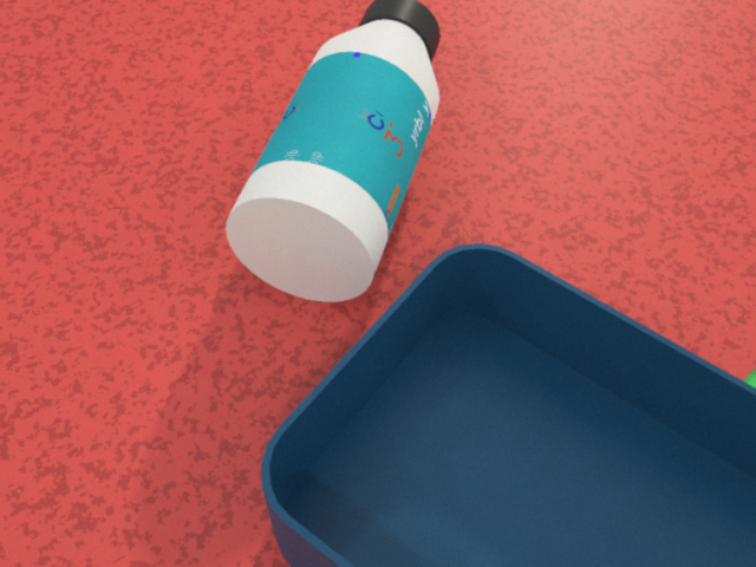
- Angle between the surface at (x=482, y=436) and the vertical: 90 deg
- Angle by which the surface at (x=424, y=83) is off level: 56 deg
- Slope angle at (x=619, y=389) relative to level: 89 deg
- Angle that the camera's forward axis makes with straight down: 36 deg
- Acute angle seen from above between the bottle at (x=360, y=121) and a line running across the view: 73 deg
